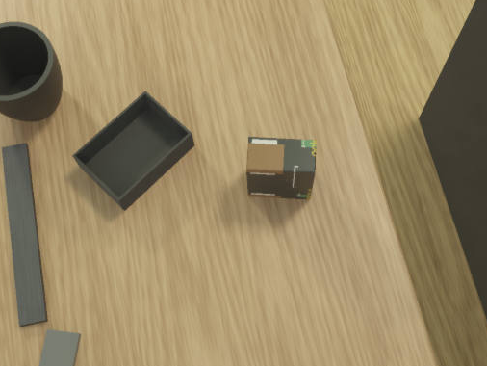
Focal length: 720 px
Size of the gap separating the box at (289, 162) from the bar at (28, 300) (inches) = 6.7
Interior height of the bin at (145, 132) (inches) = 1.0
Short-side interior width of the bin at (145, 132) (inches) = 2.0
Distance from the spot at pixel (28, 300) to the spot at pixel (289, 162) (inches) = 8.9
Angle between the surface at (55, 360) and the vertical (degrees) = 90
